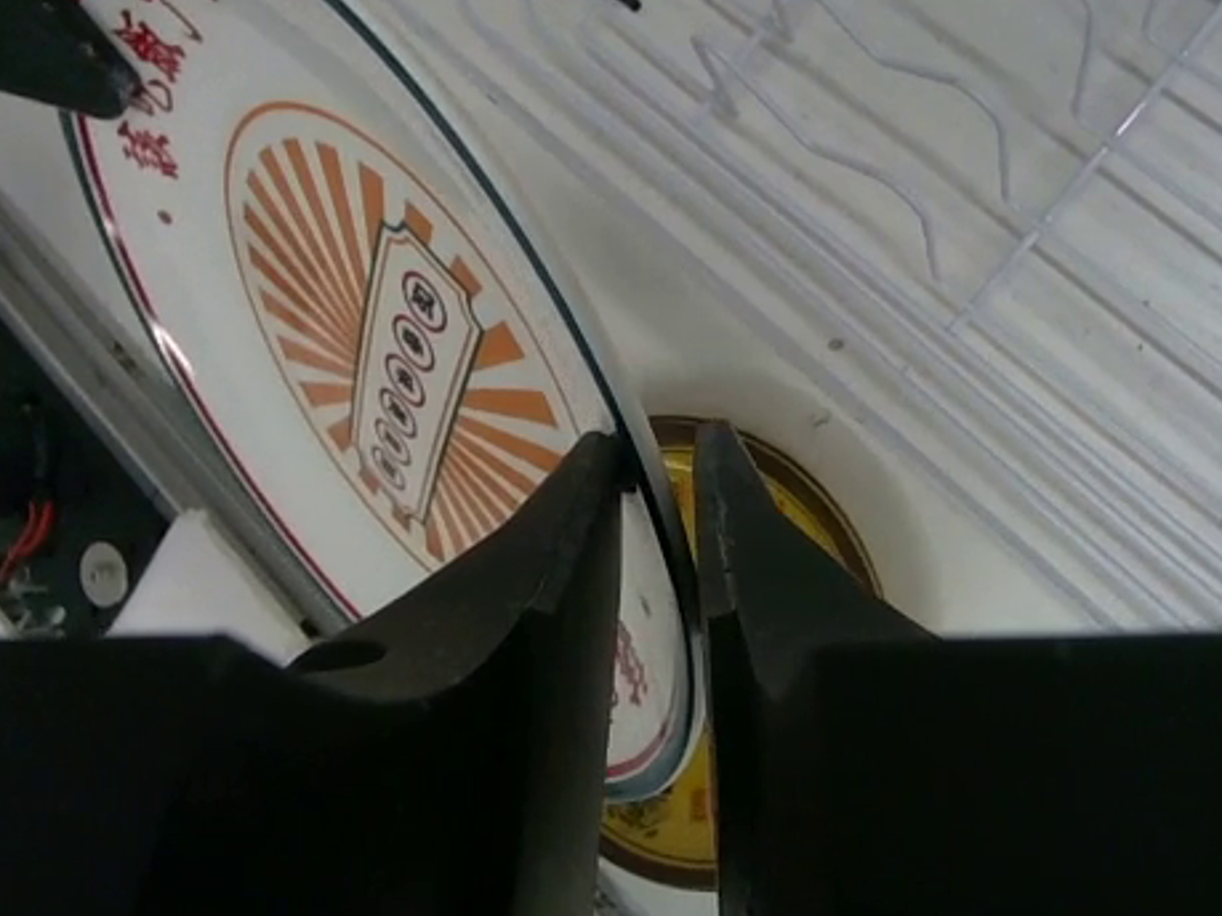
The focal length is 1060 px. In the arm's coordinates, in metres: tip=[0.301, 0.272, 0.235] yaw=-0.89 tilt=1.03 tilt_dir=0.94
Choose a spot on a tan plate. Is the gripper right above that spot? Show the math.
Tan plate: at (658, 840)
Going straight down, the gripper lands at: (939, 425)
Offset right in the image ≈ -0.095 m
Offset up in the image ≈ -0.136 m
Image right, in the arm's axes = (cos(yaw), sin(yaw)) = (cos(-0.89), sin(-0.89)) = (0.629, -0.777)
Image up, in the arm's axes = (-sin(yaw), cos(yaw)) = (0.777, 0.629)
Move = offset right × image right + offset up × image up = -0.095 × (0.629, -0.777) + (-0.136) × (0.777, 0.629) = (-0.165, -0.012) m
Goal = tip + move = (0.301, 0.272) + (-0.165, -0.012) = (0.136, 0.260) m
Distance to move = √((-0.165)² + (-0.012)²) = 0.165 m
Lined up (within 0.02 m)? 0.165 ≥ 0.02, so no
